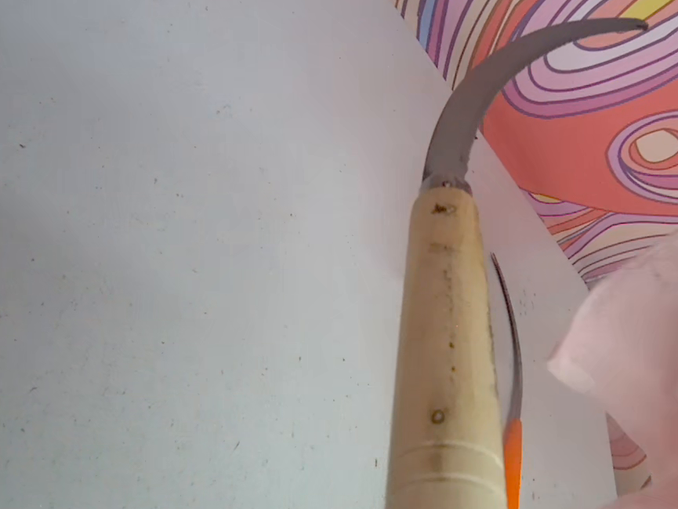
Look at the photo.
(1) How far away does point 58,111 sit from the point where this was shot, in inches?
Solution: 9.3 in
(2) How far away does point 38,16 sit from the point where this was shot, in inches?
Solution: 9.5 in
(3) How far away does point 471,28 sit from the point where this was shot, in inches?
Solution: 22.5 in
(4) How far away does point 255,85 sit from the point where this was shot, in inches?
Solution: 13.0 in
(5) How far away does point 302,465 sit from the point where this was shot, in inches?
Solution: 10.6 in
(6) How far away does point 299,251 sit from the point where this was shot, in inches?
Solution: 12.5 in
